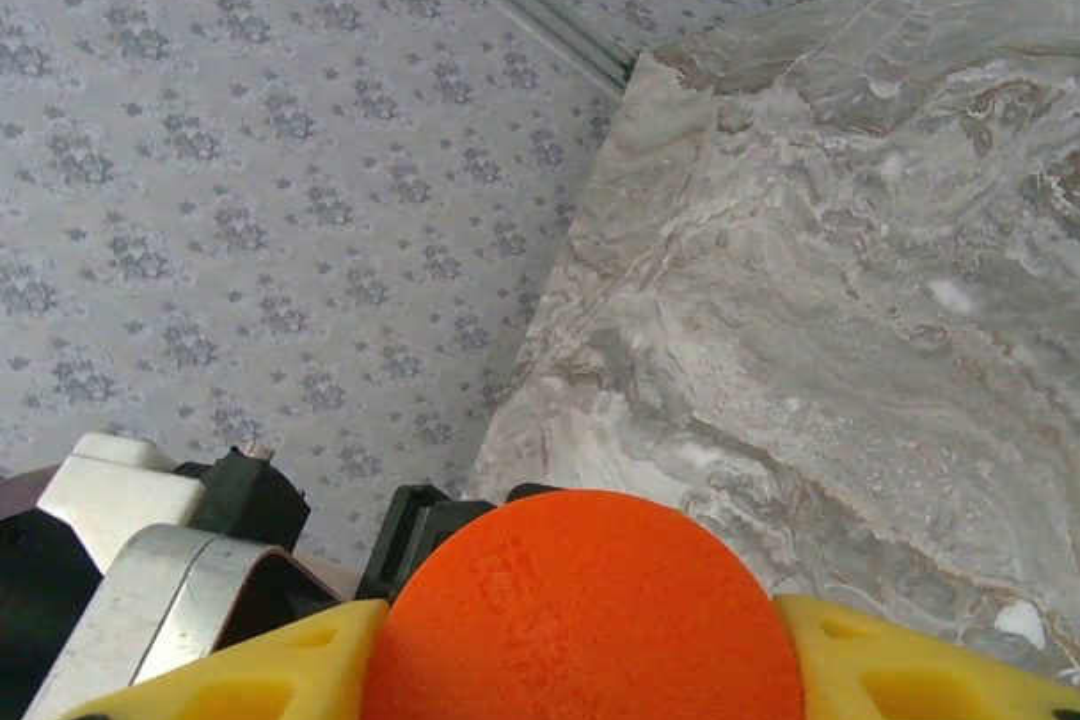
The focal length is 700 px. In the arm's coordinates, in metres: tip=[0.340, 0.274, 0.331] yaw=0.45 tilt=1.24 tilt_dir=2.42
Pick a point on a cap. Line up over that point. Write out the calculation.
Cap: pixel (578, 649)
Spot straight below the gripper: (578, 636)
Gap right in the picture ~ 0.015 m
Gap up in the picture ~ -0.006 m
Picture right, in the arm's axes = (cos(yaw), sin(yaw)) = (cos(0.45), sin(0.45)) = (0.900, 0.435)
Picture up, in the arm's axes = (-sin(yaw), cos(yaw)) = (-0.435, 0.900)
Move = gap right * picture right + gap up * picture up = 0.015 * (0.900, 0.435) + (-0.006) * (-0.435, 0.900) = (0.016, 0.001) m
Goal = tip + move = (0.340, 0.274) + (0.016, 0.001) = (0.356, 0.275) m
Length of the move = sqrt(0.016**2 + 0.001**2) = 0.016 m
Lined up already (within 0.02 m)? 0.016 < 0.02, so yes
